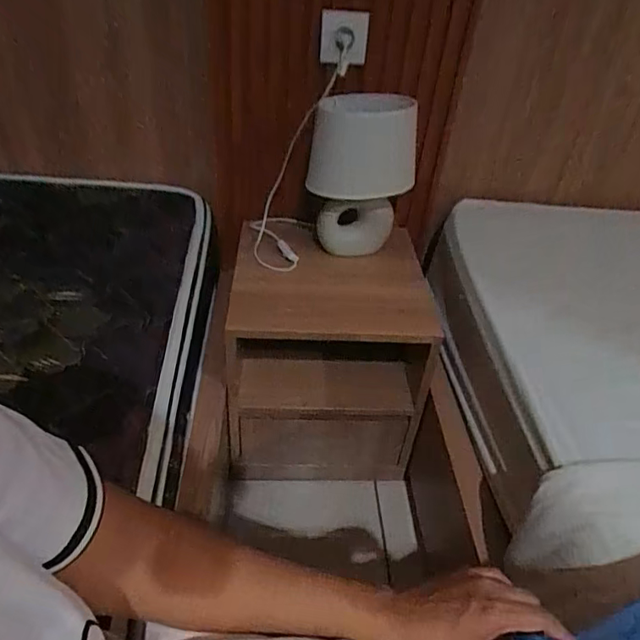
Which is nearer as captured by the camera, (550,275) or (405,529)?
(405,529)

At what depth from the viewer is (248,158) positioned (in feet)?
3.812

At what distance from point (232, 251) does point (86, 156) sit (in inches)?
17.21

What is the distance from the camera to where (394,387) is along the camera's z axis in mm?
1080

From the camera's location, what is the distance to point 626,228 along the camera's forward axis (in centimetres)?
115.6

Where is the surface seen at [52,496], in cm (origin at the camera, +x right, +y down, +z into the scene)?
(-15.6, 10.3, 29.6)

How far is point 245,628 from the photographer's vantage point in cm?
38.3

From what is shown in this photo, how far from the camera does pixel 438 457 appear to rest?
1068 millimetres

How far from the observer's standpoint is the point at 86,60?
1129 millimetres

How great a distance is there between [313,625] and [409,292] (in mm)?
709

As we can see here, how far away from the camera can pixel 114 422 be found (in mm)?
716

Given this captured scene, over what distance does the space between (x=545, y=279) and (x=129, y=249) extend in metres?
0.994

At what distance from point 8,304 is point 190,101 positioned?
0.599 m

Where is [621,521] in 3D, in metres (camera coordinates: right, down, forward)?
(0.336, 0.224, 0.567)

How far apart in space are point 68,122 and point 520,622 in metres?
1.362

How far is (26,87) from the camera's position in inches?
46.42

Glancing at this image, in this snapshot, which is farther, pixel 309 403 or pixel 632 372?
pixel 309 403

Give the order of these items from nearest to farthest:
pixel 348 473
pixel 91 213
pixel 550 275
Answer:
pixel 91 213 → pixel 348 473 → pixel 550 275

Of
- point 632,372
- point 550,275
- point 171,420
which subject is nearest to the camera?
point 171,420

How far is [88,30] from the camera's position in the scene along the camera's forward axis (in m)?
1.066

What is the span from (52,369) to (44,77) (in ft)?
2.621

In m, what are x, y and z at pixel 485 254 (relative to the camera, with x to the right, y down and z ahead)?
(0.436, -0.173, 1.341)

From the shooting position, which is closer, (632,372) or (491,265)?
(632,372)
